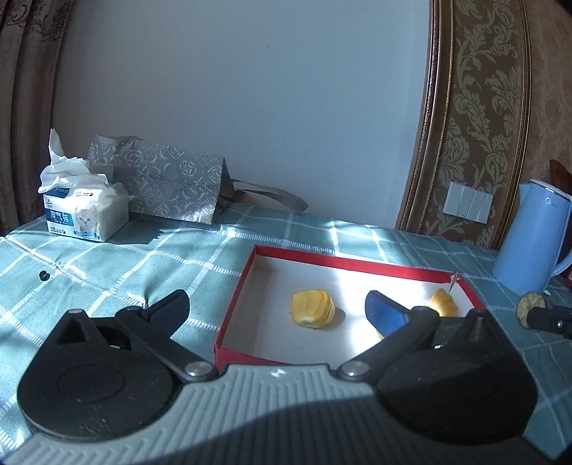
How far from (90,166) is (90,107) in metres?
0.593

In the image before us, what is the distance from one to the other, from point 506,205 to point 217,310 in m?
0.837

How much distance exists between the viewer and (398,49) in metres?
0.551

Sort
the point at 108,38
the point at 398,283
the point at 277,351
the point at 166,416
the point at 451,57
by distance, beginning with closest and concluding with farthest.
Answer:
the point at 166,416, the point at 277,351, the point at 398,283, the point at 451,57, the point at 108,38

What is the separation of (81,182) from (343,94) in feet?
2.047

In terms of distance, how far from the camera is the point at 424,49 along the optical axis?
53.3 cm

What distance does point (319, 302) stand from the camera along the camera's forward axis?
0.257 m

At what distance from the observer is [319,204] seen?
731mm

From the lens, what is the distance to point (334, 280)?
13.27 inches

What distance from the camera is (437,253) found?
503 millimetres

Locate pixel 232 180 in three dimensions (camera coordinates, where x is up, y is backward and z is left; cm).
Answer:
(9.2, -51.6, 9.0)

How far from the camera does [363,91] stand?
2.007 feet

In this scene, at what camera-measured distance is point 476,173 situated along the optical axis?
577 millimetres

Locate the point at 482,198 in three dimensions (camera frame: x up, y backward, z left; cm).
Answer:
(8.1, -59.0, -58.3)

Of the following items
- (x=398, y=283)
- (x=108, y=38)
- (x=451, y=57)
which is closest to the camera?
(x=398, y=283)

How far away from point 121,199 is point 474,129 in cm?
83.2

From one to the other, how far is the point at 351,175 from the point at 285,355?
0.571 metres

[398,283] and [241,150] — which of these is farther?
[241,150]

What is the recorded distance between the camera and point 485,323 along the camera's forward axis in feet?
0.232

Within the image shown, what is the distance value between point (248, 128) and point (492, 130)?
0.698 metres

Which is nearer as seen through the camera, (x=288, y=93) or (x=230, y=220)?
(x=230, y=220)

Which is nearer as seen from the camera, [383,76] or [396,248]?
[396,248]

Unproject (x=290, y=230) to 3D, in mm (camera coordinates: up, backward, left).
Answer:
(-6, -491, -24)
